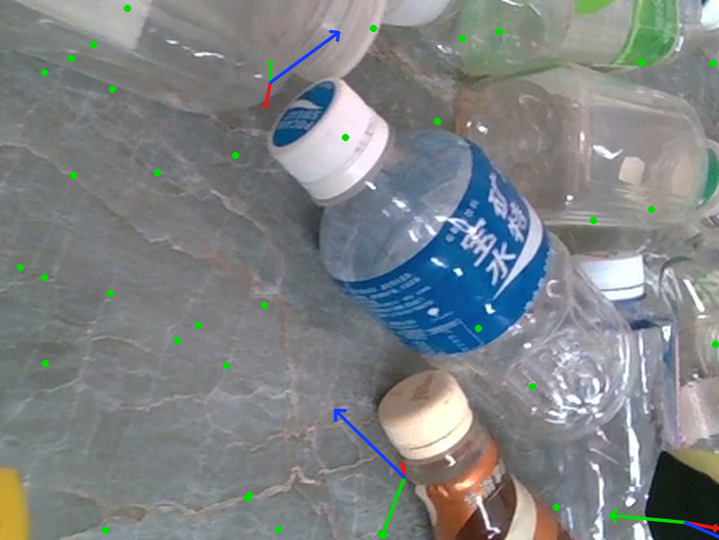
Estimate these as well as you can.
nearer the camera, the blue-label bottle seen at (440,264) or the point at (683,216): blue-label bottle seen at (440,264)
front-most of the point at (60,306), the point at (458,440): point at (60,306)
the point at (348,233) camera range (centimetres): 19
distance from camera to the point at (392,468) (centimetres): 25
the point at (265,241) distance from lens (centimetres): 21
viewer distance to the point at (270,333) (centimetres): 22
